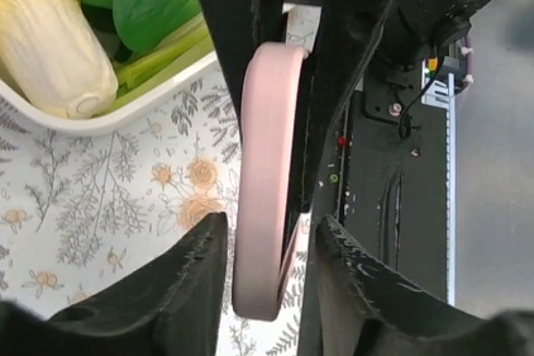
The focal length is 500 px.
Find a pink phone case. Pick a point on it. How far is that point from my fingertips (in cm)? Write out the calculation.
Where the fingertips would meet: pixel (268, 227), depth ≈ 14.9 cm
Pink phone case: pixel (263, 262), depth ≈ 12.3 cm
Ahead = object depth - fingertip depth = 12.3 - 14.9 = -2.6 cm
Right of the fingertips ≈ -0.1 cm
Down from the fingertips ≈ 0.6 cm
Total distance = √(ahead² + right² + down²) = √((-2.6)² + (-0.1)² + 0.6²) = 2.7 cm
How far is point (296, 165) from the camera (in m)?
0.160
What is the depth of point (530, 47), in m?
0.662
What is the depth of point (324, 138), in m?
0.159
